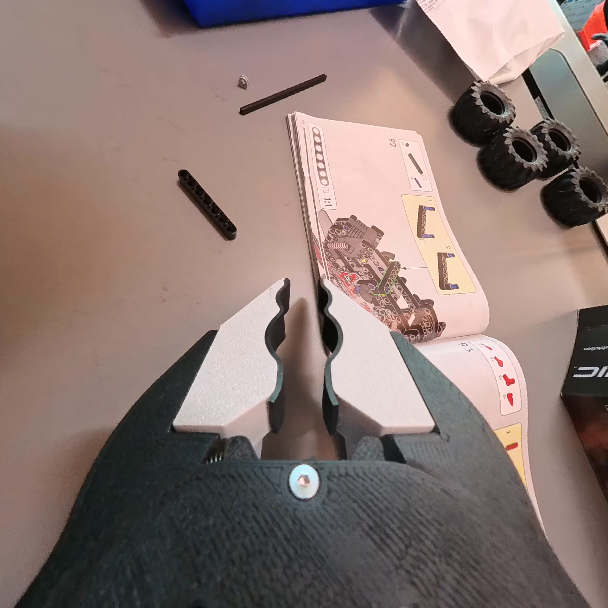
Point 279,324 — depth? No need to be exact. 0.11 m
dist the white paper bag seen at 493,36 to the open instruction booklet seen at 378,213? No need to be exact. 0.24 m
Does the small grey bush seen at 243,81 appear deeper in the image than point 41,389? yes
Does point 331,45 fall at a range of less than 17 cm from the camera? no
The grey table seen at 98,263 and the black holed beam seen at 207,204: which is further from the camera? the black holed beam
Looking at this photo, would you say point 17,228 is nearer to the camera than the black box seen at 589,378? yes
